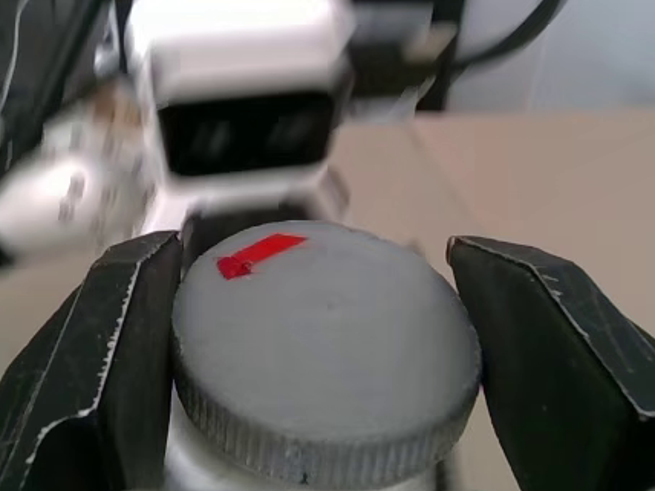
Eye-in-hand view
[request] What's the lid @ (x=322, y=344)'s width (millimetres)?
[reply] 44mm
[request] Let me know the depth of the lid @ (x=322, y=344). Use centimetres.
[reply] 8.8cm
